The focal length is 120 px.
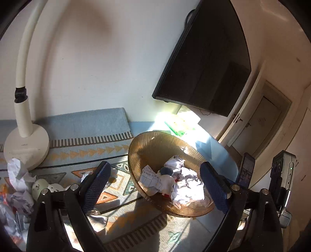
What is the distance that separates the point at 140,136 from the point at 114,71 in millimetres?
212

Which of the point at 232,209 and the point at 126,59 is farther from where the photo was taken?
the point at 126,59

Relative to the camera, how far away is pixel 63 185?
0.573ft

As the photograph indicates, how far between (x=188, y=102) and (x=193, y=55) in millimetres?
194

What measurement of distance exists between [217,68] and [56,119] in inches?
24.82

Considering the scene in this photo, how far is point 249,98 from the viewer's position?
1.261m

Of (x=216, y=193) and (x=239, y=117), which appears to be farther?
(x=239, y=117)

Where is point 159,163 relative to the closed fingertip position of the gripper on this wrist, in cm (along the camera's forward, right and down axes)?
(22.5, 1.7, 7.1)

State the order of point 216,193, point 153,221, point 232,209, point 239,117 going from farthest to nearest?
point 239,117, point 153,221, point 216,193, point 232,209

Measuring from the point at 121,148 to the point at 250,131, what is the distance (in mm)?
4131

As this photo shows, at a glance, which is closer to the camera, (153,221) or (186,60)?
(153,221)

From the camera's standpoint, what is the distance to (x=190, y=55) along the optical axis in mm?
302

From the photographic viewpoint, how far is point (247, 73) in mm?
682

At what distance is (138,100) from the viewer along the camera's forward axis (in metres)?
0.450

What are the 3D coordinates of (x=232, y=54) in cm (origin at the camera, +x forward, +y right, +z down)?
(41.3, 39.0, -37.7)

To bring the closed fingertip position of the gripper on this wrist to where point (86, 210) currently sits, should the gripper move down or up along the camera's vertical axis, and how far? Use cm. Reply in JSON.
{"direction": "down", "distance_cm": 2.0}

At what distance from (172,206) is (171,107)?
0.469 metres

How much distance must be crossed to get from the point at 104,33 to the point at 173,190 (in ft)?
1.391

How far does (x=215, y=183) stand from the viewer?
76 millimetres

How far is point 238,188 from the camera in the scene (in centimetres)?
6.2

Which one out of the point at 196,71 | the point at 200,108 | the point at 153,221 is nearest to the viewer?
the point at 153,221

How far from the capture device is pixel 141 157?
31.1 cm

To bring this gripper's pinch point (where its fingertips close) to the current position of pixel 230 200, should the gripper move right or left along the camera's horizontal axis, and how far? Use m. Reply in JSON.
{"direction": "right", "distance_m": 0.050}

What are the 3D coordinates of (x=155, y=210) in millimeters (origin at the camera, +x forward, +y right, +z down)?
(226, 3, 186)

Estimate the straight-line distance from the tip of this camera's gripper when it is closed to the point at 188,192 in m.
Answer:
0.163

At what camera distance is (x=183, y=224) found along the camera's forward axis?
21.2cm

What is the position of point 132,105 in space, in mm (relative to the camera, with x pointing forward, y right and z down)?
(448, -82, -91)
